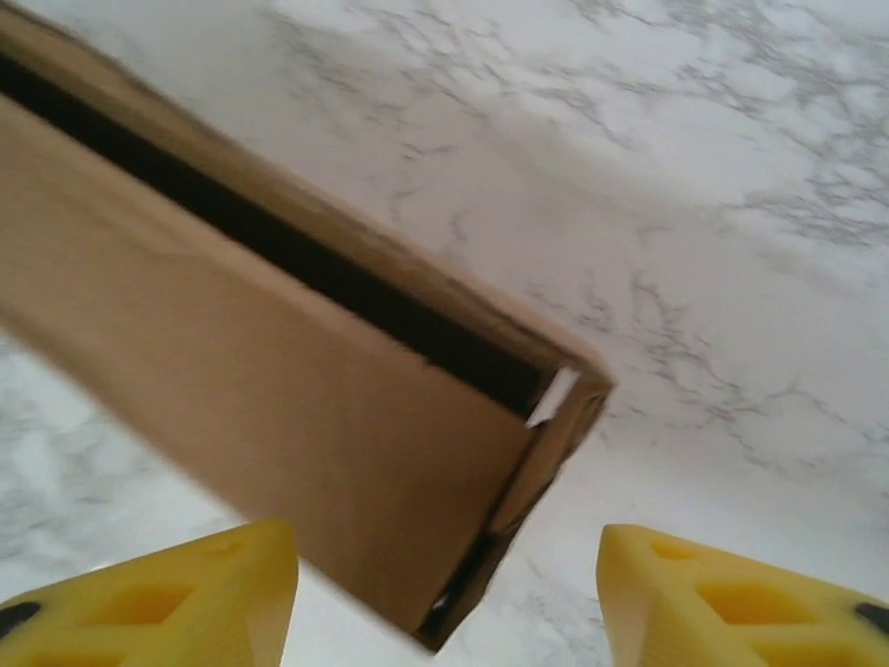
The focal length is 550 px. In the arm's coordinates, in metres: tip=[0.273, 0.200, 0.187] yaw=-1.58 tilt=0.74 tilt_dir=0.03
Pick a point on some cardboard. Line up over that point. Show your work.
Cardboard: pixel (331, 375)
Spot straight below the gripper: (450, 544)
Gap right in the image ≈ -0.025 m
Gap up in the image ≈ 0.034 m
Image right, in the arm's axes = (cos(yaw), sin(yaw)) = (cos(-1.58), sin(-1.58)) = (-0.009, -1.000)
Image up, in the arm's axes = (-sin(yaw), cos(yaw)) = (1.000, -0.009)
Move = gap right · image right + gap up · image up = -0.025 · (-0.009, -1.000) + 0.034 · (1.000, -0.009) = (0.034, 0.025) m
New position = tip + move = (0.273, 0.200) + (0.034, 0.025) = (0.307, 0.225) m
Distance to move = √(0.034² + 0.025²) = 0.042 m
Lined up before the move (within 0.02 m)? 0.042 ≥ 0.02, so no
